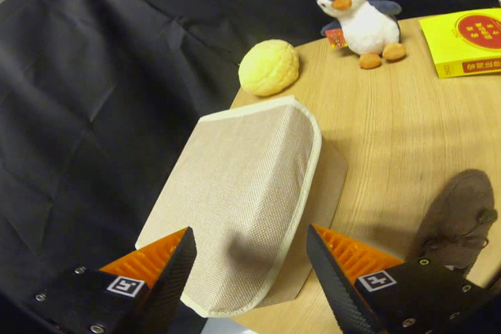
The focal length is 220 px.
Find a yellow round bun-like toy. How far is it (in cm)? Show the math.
Pixel: (268, 65)
Opposite edges: (239, 67), (298, 67)
Size in the image = 298 - 239 = 59 px
True size ≈ 14.5 cm
Distance = focal length × true size / size in the image = 220 × 14.5 / 59 = 54.1 cm
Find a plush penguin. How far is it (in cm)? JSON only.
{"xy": [366, 20], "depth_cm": 33.4}
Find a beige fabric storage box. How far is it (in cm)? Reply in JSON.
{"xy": [253, 186], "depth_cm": 19.6}
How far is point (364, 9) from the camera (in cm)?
32.1
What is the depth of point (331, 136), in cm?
39.0
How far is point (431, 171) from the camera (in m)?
0.232
